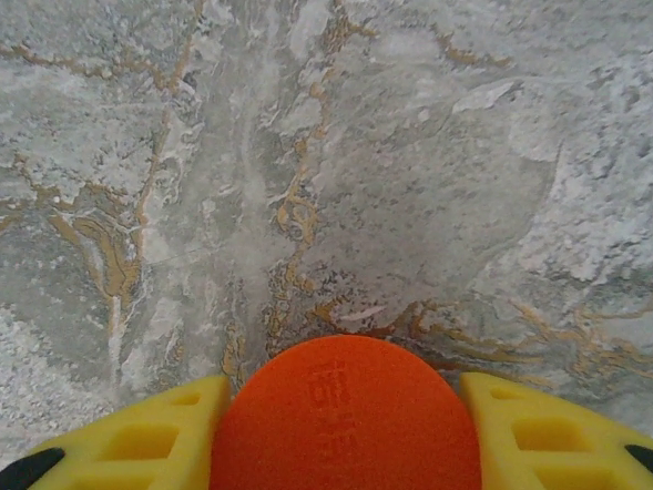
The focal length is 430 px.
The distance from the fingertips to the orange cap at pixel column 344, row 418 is 1.3 cm.
